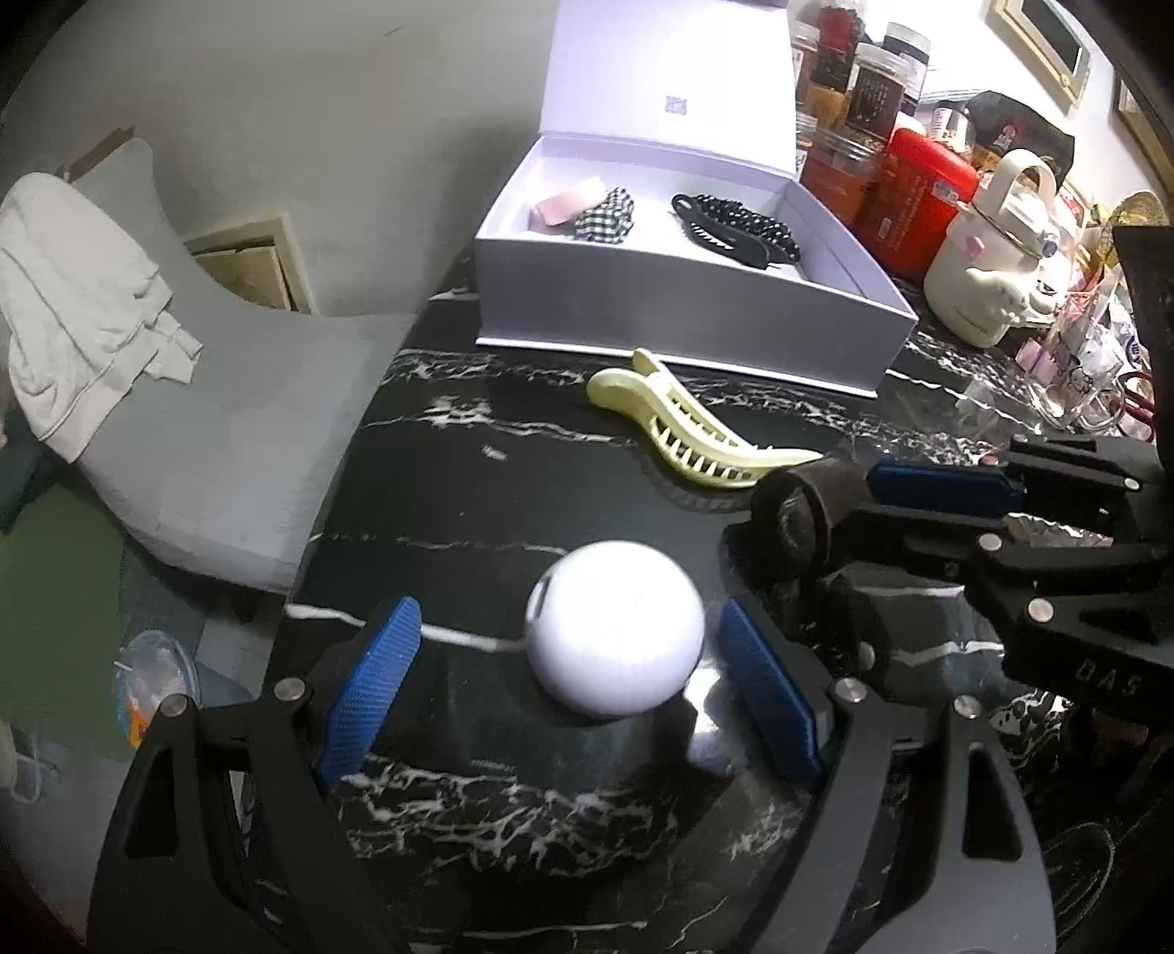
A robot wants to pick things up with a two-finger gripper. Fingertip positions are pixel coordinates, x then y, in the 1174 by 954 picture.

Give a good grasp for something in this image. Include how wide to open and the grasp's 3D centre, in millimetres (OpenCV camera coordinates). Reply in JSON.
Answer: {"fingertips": [[508, 589], [707, 693]], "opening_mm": 70, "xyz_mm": [10, 52, 128]}

